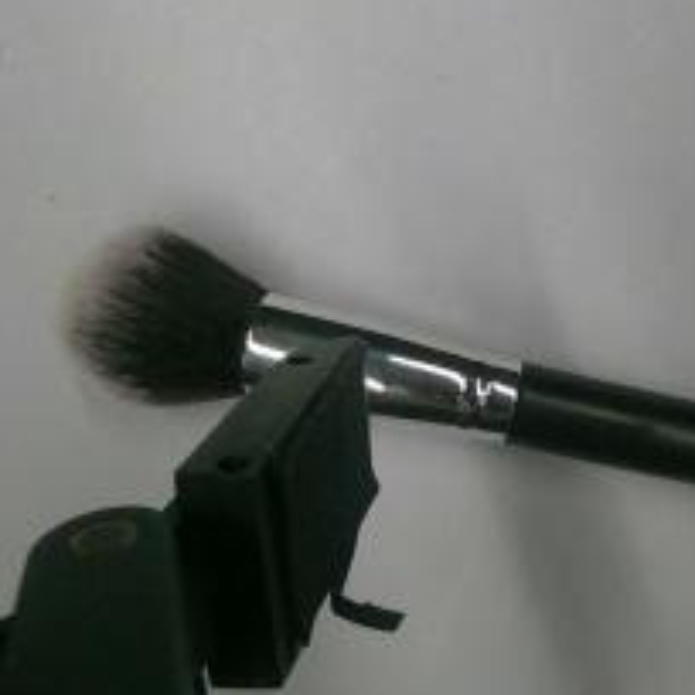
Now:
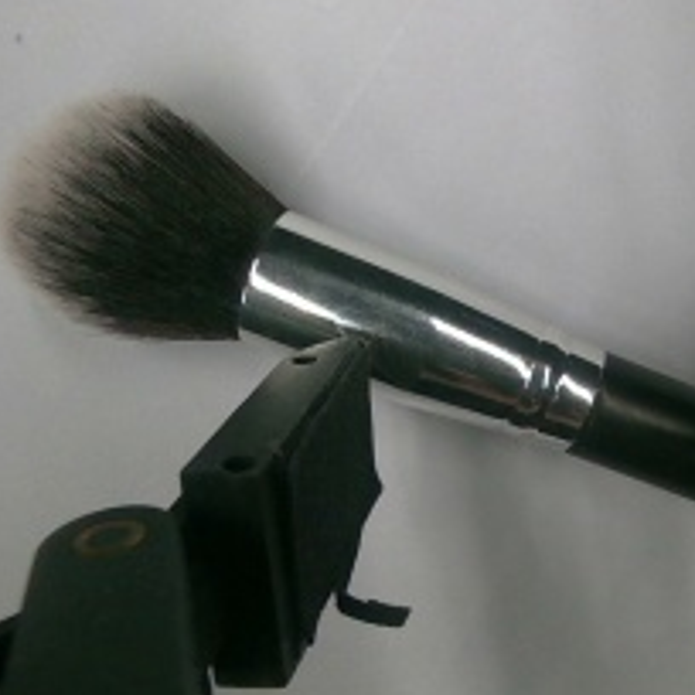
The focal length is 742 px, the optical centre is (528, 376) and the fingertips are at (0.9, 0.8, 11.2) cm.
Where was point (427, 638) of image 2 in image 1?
[415, 647]
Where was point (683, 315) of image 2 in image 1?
[583, 328]
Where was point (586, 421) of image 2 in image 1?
[514, 414]
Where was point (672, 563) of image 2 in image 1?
[622, 541]
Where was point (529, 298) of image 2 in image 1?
[462, 330]
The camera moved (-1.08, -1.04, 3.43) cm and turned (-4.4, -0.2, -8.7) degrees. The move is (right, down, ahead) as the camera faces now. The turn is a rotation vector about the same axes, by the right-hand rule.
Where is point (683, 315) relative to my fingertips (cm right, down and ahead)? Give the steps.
Match in image 1: (583, 328)
Lens distortion: small
Without the rotation = (583, 328) rotated by (4.4, 0.2, 8.7) degrees = (597, 280)
Shift in x = 597 - 683 = -86 px
Pixels from centre = 597 - 528 = 69 px
Depth = (focal length · move right - pixels from centre · move ahead) / shift = (742 · (-1.08) - 69 · 3.43) / (-86) = (-801.36 - 236.67) / (-86) = -1038.03 / (-86) = 12.1 cm
Right of the camera = (x - centre x) · depth / focal length = (683 - 528) · 12.1 / 742 = 2.5 cm
Down from the camera = (y - centre y) · depth / focal length = (315 - 376) · 12.1 / 742 = -1.0 cm
Offset = (right, down, depth) - fingertips = (2.5, -1.0, 12.1) - (0.9, 0.8, 11.2) = (1.6, -1.8, 0.9) cm
Between the fingers? maybe
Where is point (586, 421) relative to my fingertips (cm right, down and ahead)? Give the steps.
Match in image 1: (514, 414)
Lens distortion: small
Without the rotation = (514, 414) rotated by (4.4, 0.2, 8.7) degrees = (515, 355)
Shift in x = 515 - 586 = -71 px
Pixels from centre = 515 - 528 = -13 px
Depth = (focal length · move right - pixels from centre · move ahead) / shift = (742 · (-1.08) - (-13) · 3.43) / (-71) = (-801.36 - (-44.59)) / (-71) = -756.77 / (-71) = 10.7 cm
Right of the camera = (x - centre x) · depth / focal length = (586 - 528) · 10.7 / 742 = 0.8 cm
Down from the camera = (y - centre y) · depth / focal length = (421 - 376) · 10.7 / 742 = 0.6 cm
Offset = (right, down, depth) - fingertips = (0.8, 0.6, 10.7) - (0.9, 0.8, 11.2) = (-0.1, -0.2, -0.5) cm
Between the fingers? yes
